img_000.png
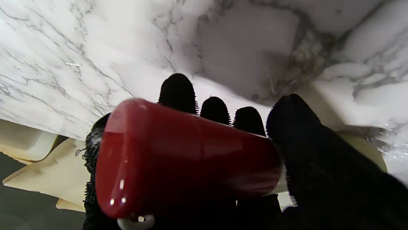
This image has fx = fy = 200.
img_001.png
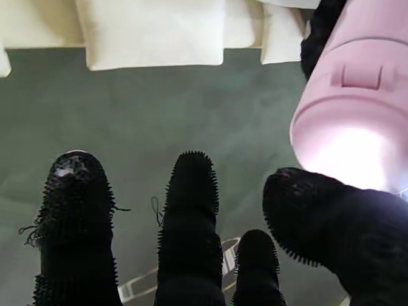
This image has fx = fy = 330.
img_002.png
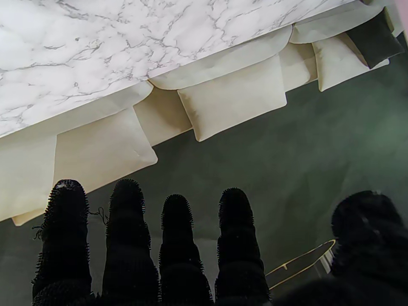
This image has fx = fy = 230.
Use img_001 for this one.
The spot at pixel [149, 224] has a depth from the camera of 73.3 cm.
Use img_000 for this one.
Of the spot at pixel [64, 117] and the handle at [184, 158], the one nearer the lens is the handle at [184, 158].
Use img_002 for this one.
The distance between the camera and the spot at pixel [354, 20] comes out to 76.7 cm.
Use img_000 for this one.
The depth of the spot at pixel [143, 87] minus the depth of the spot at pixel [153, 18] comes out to 7.1 cm.
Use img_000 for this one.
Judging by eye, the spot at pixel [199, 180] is 6.0 cm from the camera.
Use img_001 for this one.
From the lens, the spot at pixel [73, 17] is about 60.7 cm away.
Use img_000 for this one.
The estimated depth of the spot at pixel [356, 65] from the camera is 10.1 cm.
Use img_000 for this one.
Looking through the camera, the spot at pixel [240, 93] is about 14.8 cm away.
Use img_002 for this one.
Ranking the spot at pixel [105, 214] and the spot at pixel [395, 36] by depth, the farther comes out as the spot at pixel [395, 36].
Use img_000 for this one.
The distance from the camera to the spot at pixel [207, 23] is 9.8 cm.
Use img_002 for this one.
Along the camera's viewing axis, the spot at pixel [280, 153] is 72.7 cm out.
